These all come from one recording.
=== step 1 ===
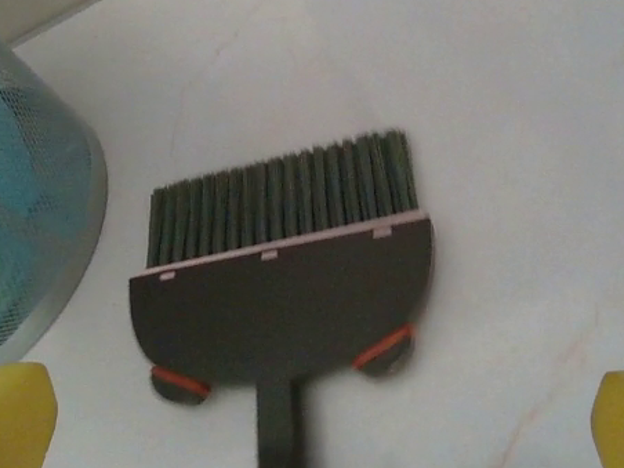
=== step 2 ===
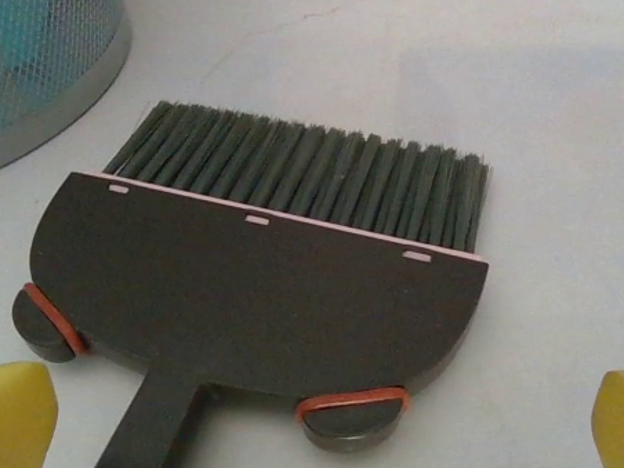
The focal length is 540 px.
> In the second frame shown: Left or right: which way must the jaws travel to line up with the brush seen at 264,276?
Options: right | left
left
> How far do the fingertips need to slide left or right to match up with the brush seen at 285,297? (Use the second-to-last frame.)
1.7 cm to the left
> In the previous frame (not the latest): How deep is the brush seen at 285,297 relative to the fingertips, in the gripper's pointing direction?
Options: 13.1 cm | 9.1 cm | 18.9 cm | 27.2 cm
13.1 cm
